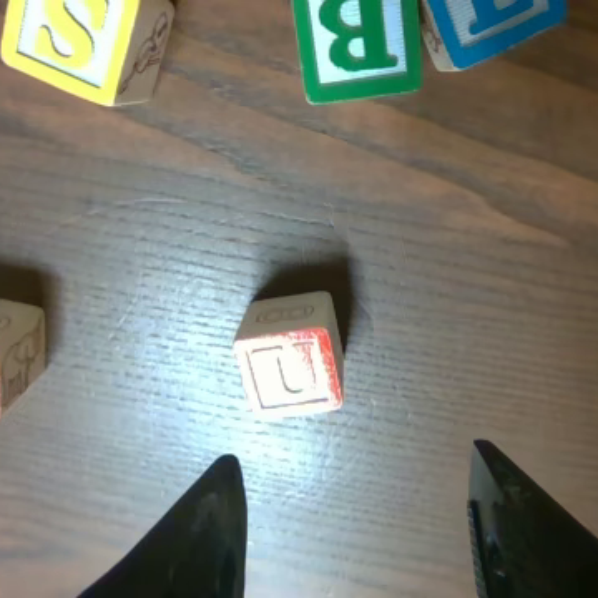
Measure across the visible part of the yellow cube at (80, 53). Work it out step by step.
Actual size ≈ 4.1 cm
Endpoints: (2, 53), (163, 53)
Apparent size = 163 - 2 = 161 px
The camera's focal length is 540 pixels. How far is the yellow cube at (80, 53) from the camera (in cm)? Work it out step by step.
Distance = focal length × actual size / apparent size = 540 × 4.1 / 161 = 13.8 cm
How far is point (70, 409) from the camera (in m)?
0.212
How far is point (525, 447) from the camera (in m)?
0.215
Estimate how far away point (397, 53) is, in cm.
13.4
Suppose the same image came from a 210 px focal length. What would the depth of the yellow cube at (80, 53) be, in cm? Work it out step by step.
Distance = focal length × actual size / apparent size = 210 × 4.1 / 161 = 5.3 cm
